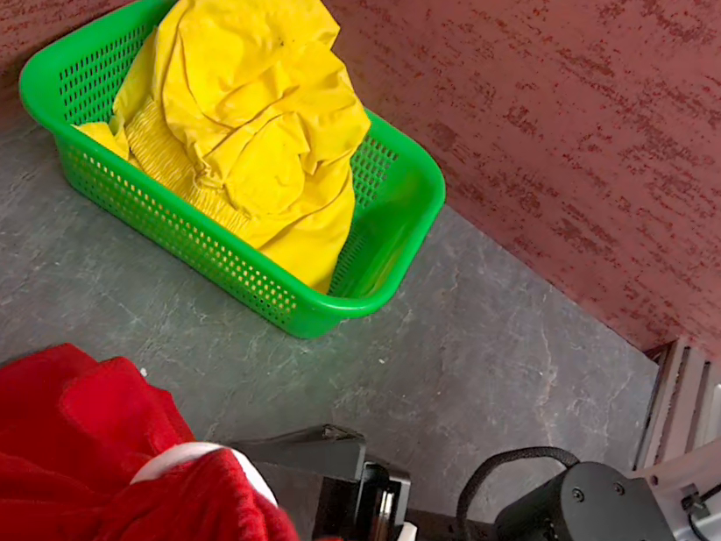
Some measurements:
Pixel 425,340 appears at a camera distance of 63.7 cm.
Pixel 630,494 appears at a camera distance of 29.7 cm.
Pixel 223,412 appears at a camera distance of 49.2 cm.
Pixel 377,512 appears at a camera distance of 29.6 cm.
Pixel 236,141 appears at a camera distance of 57.6 cm.
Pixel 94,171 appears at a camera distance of 52.6 cm.
